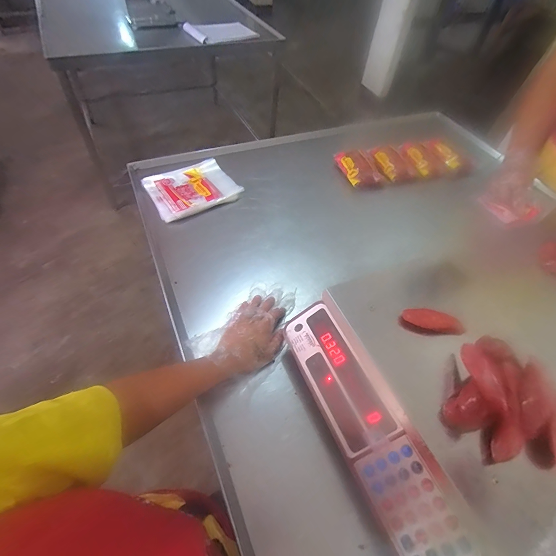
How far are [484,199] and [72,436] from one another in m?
1.000

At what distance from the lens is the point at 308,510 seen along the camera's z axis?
41.8cm

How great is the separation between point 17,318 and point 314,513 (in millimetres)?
1674

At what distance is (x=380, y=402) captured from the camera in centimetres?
41.3

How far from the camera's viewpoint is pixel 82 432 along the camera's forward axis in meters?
0.285

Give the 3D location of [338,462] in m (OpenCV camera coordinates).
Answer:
(0.088, 0.266, 0.449)

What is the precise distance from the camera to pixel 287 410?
1.589 ft

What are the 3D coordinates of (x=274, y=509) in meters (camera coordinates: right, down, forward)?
(-0.005, 0.310, 0.417)

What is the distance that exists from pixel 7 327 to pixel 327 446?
1657 millimetres

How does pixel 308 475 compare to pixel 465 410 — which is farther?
pixel 308 475

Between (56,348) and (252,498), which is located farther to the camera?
(56,348)

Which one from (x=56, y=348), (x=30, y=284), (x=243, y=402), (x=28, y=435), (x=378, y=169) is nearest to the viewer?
(x=28, y=435)

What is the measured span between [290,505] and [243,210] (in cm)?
59.1

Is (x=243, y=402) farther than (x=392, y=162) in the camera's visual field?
No

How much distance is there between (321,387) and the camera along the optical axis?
1.495 ft

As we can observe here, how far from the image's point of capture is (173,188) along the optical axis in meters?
0.780

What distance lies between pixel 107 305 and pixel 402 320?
4.868ft

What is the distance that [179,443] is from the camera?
120.5 cm

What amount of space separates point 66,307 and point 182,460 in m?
0.947

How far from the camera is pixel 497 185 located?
2.775 feet

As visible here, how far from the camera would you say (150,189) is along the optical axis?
76.5 centimetres

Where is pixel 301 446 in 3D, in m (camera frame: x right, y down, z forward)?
(0.035, 0.248, 0.458)

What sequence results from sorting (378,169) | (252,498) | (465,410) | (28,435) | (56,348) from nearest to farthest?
(28,435), (465,410), (252,498), (378,169), (56,348)
